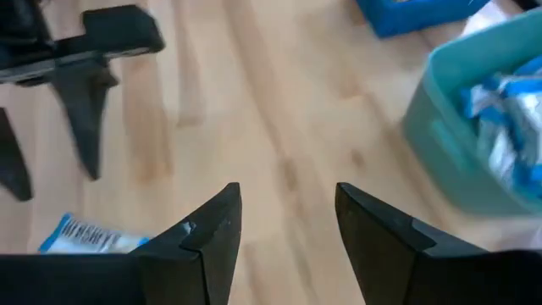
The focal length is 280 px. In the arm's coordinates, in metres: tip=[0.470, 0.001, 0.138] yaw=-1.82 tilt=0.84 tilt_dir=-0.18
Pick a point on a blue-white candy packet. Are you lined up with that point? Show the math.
Blue-white candy packet: pixel (80, 237)
Spot straight below the gripper: (294, 249)
Error right in the picture ≈ -0.180 m
Error up in the picture ≈ 0.007 m
Picture right, in the arm's axes = (cos(yaw), sin(yaw)) = (cos(-1.82), sin(-1.82)) = (-0.247, -0.969)
Picture up, in the arm's axes = (-sin(yaw), cos(yaw)) = (0.969, -0.247)
Move = error right · picture right + error up · picture up = -0.180 · (-0.247, -0.969) + 0.007 · (0.969, -0.247) = (0.051, 0.173) m
New position = tip + move = (0.470, 0.001) + (0.051, 0.173) = (0.521, 0.174) m
Length of the move = √(0.051² + 0.173²) = 0.180 m
Lined up (within 0.02 m)? 0.180 ≥ 0.02, so no
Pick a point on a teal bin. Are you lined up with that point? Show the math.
Teal bin: pixel (492, 51)
Spot straight below the gripper: (294, 249)
Error right in the picture ≈ 0.185 m
Error up in the picture ≈ 0.161 m
Picture right, in the arm's axes = (cos(yaw), sin(yaw)) = (cos(-1.82), sin(-1.82)) = (-0.247, -0.969)
Picture up, in the arm's axes = (-sin(yaw), cos(yaw)) = (0.969, -0.247)
Move = error right · picture right + error up · picture up = 0.185 · (-0.247, -0.969) + 0.161 · (0.969, -0.247) = (0.110, -0.219) m
New position = tip + move = (0.470, 0.001) + (0.110, -0.219) = (0.580, -0.218) m
Length of the move = √(0.110² + (-0.219)²) = 0.245 m
Lined up (within 0.02 m)? 0.245 ≥ 0.02, so no
